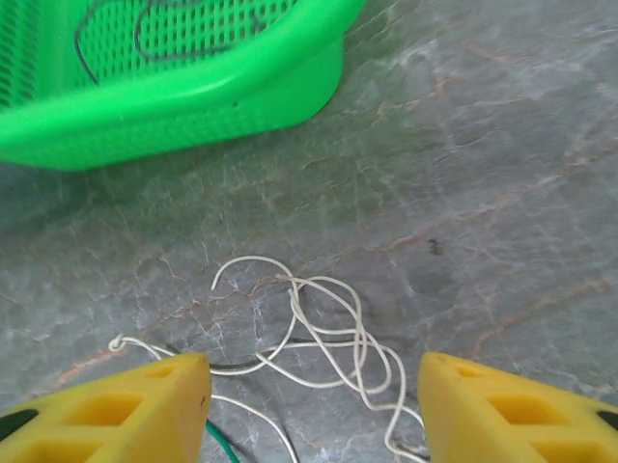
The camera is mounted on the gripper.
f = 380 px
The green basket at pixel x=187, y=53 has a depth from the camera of 229 mm.
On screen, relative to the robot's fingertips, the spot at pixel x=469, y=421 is lower.
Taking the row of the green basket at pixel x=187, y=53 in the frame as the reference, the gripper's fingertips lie below it.
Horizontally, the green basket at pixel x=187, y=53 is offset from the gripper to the left.
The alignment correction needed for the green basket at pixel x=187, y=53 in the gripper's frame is 77 mm to the left and 68 mm up.
